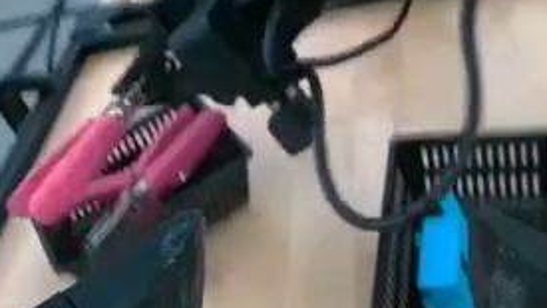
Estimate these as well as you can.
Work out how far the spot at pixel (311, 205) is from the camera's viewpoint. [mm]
494 mm

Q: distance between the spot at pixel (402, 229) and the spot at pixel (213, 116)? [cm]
16.7 cm

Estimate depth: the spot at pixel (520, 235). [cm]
9.4 cm

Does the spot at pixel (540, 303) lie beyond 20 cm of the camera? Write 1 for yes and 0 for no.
0

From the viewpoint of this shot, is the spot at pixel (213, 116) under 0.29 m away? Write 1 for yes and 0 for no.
0

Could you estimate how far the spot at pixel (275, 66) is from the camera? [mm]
342 mm

